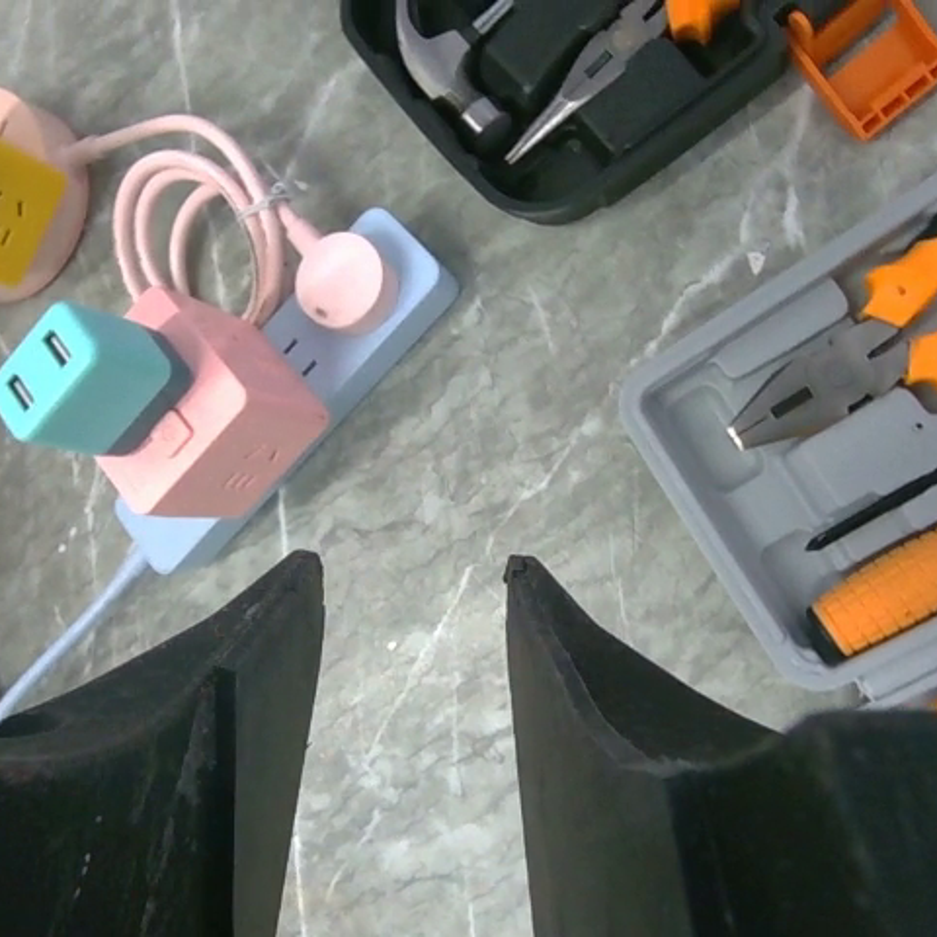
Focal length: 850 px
Scanning the image from right to left, is the power strip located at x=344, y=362 passed before the teal plug?
A. no B. yes
Answer:
B. yes
Which way, left or right, should you tell someone standing behind the camera and facing the same way to turn so the teal plug is straight ahead?
A. left B. right
Answer:
A. left
